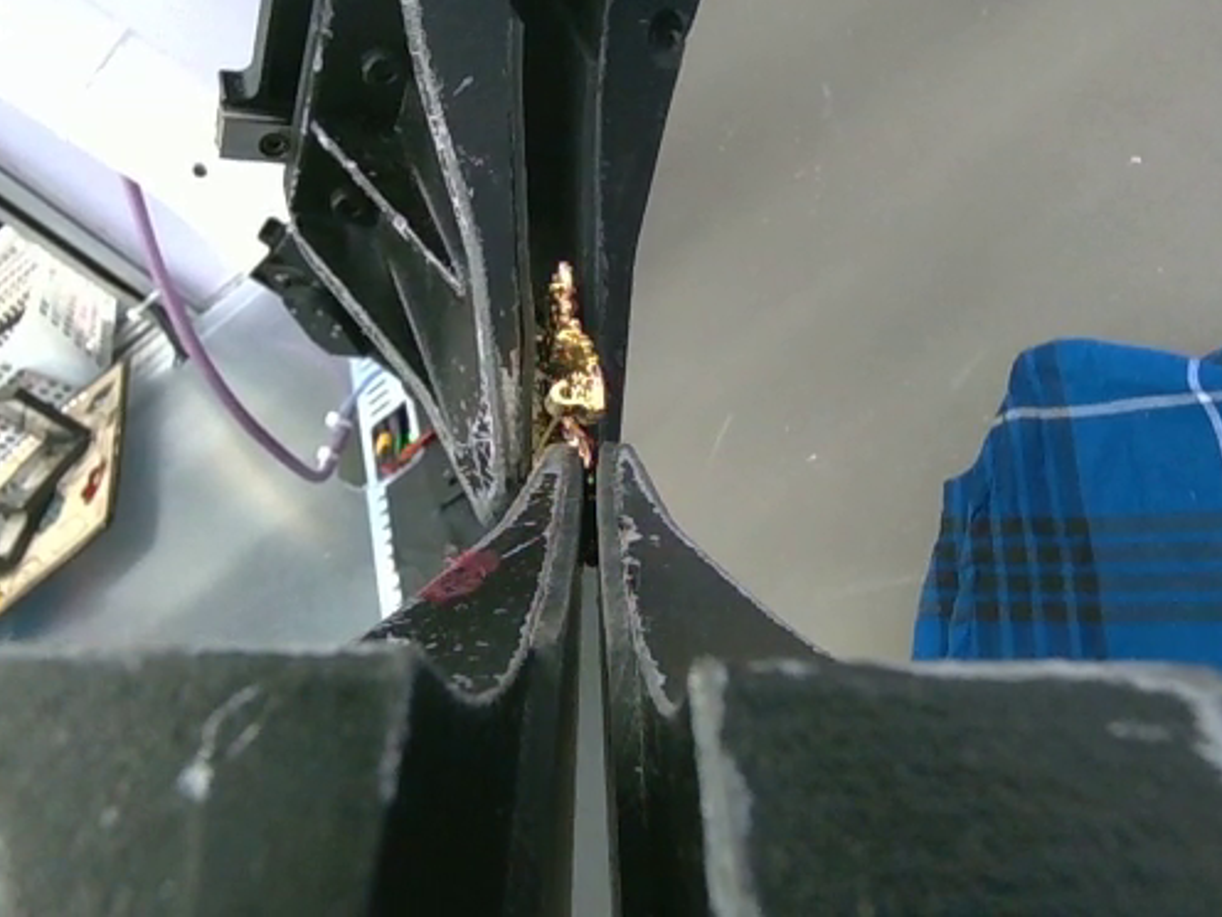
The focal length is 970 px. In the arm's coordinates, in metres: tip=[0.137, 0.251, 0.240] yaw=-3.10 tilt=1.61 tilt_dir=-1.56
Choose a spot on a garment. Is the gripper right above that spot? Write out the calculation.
Garment: pixel (1173, 509)
Where the gripper would land: (1004, 836)
Error right in the picture ≈ 0.081 m
Error up in the picture ≈ 0.078 m
Picture right, in the arm's axes = (cos(yaw), sin(yaw)) = (cos(-3.10), sin(-3.10)) = (-0.999, -0.042)
Picture up, in the arm's axes = (-sin(yaw), cos(yaw)) = (0.042, -0.999)
Move = error right × picture right + error up × picture up = 0.081 × (-0.999, -0.042) + 0.078 × (0.042, -0.999) = (-0.078, -0.081) m
Goal = tip + move = (0.137, 0.251) + (-0.078, -0.081) = (0.059, 0.170) m
Length of the move = √((-0.078)² + (-0.081)²) = 0.112 m
Lined up (within 0.02 m)? 0.112 ≥ 0.02, so no
